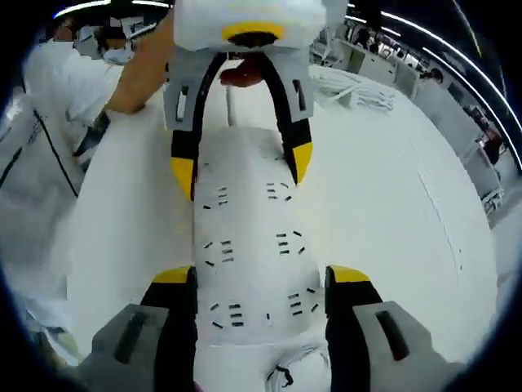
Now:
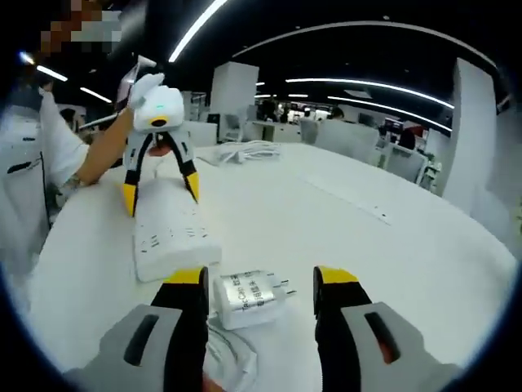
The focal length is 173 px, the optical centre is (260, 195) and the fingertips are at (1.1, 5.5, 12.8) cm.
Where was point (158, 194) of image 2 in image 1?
[234, 163]
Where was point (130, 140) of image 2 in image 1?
[174, 67]
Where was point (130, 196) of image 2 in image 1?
[186, 173]
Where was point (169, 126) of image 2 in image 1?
[276, 47]
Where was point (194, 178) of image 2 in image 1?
[305, 152]
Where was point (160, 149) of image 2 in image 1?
[243, 75]
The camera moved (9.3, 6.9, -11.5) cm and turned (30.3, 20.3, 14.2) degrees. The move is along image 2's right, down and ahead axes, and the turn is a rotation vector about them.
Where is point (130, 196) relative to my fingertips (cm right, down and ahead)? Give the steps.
Match in image 1: (186, 173)
Lens distortion: large, but it has little effect on this depth
Corrected for the turn = (186, 173) rotated by (-30.3, -20.3, -14.2) degrees = (87, 315)
Shift in y = 315 − 196 = 119 px
Pixels from centre = 315 − 195 = 120 px
Depth = (focal length × move down − pixels from centre × move ahead) ÷ shift = (173 × 6.9 − 120 × (-11.5)) ÷ 119 = (1193.7 − (-1380)) ÷ 119 = 2573.7 ÷ 119 = 21.6 cm
Right of the camera ≈ -20.3 cm
Down from the camera ≈ 0.2 cm
From the fingertips = (right, down, depth) − fingertips = (-20.3, 0.2, 21.6) − (1.1, 5.5, 12.8) = (-21.4, -5.3, 8.8) cm
Would the fingertips close on that exact spot? no
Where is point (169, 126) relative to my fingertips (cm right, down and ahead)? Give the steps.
Match in image 1: (276, 47)
Lens distortion: large, but it has little effect on this depth
Corrected for the turn = (276, 47) rotated by (-30.3, -20.3, -14.2) degrees = (196, 167)
Shift in y = 167 − 126 = 41 px
Pixels from centre = 167 − 195 = -28 px
Depth = (focal length × move down − pixels from centre × move ahead) ÷ shift = (173 × 6.9 − (-28) × (-11.5)) ÷ 41 = (1193.7 − 322) ÷ 41 = 871.7 ÷ 41 = 21.3 cm
Right of the camera ≈ -13.3 cm
Down from the camera ≈ -9.9 cm
From the fingertips = (right, down, depth) − fingertips = (-13.3, -9.9, 21.3) − (1.1, 5.5, 12.8) = (-14.4, -15.4, 8.5) cm
Would the fingertips close on that exact spot? no
